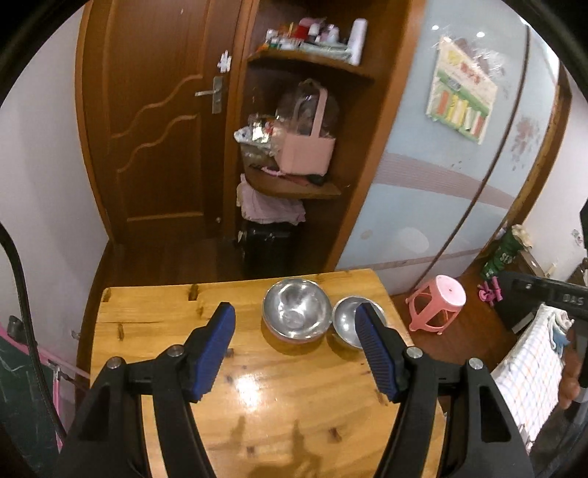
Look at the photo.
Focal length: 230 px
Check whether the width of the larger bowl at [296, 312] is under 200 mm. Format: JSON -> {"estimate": true}
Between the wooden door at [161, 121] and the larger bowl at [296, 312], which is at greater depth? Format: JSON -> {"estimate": "wooden door"}
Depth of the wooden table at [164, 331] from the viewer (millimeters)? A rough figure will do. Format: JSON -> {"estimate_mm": 356}
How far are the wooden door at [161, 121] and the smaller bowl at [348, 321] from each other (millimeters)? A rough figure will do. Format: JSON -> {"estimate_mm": 1167}
